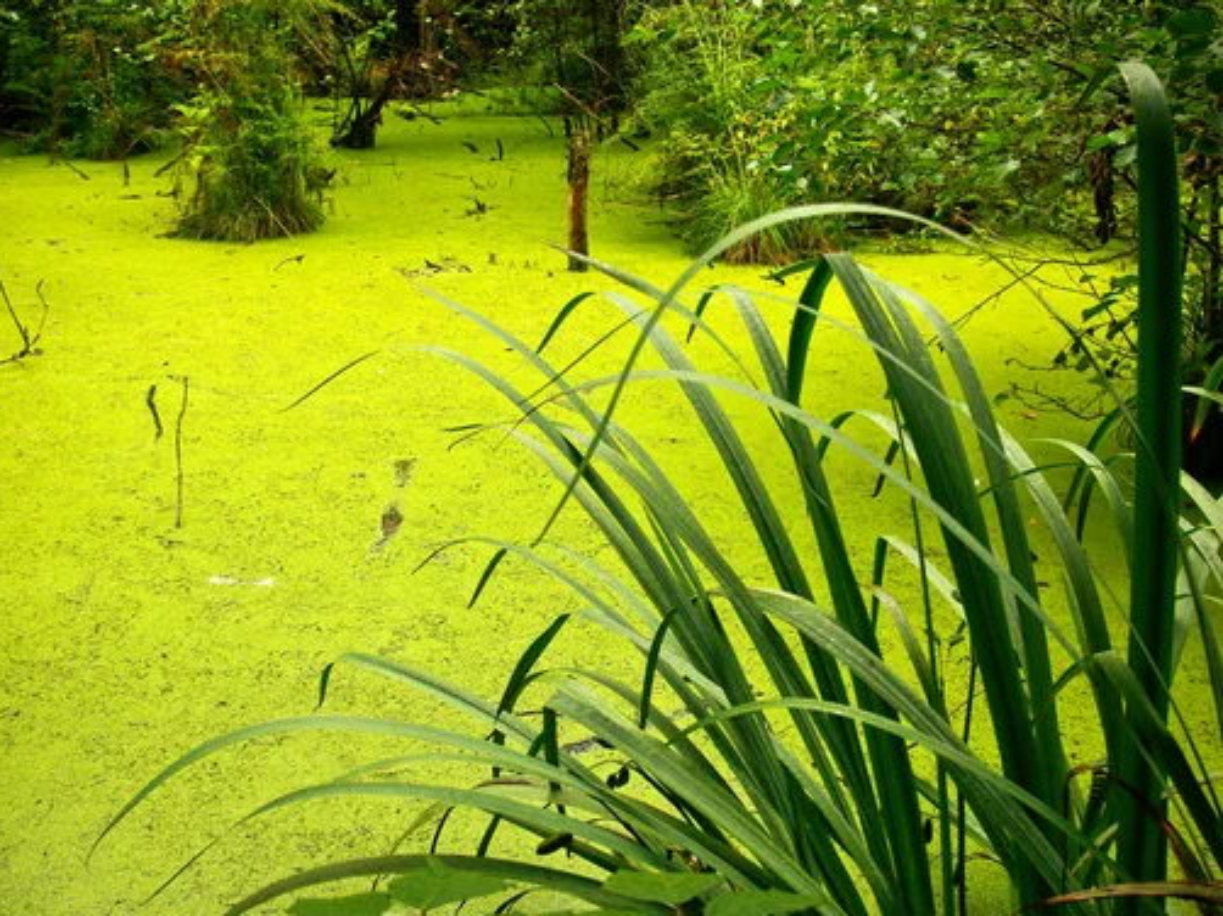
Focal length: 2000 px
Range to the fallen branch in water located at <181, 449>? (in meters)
The z-distance from the camera to the fallen branch in water located at <181, 449> is 4.885m.
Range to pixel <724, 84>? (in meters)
The z-distance from the camera to pixel <724, 84> is 6.618m.
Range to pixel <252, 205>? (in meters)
The z-distance from the camera to pixel <252, 205> is 6.746m.
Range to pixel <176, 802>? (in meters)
The z-distance from the camera to pixel <176, 802> is 3.669m.
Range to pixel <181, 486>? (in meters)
The z-distance from the camera to pixel <181, 486> is 4.698m.
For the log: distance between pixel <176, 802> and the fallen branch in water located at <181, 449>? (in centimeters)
The direct distance between pixel <176, 802> and the fallen branch in water located at <181, 449> works out to 140.1cm.
